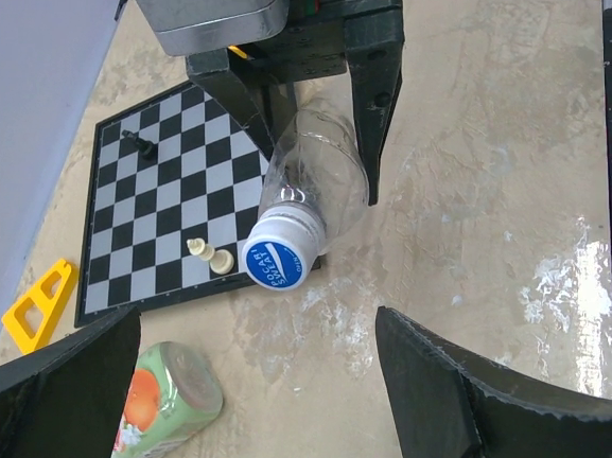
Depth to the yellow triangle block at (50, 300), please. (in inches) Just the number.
21
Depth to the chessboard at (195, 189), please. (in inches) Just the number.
19
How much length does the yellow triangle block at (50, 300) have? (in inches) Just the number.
5
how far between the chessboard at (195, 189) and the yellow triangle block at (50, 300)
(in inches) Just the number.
10
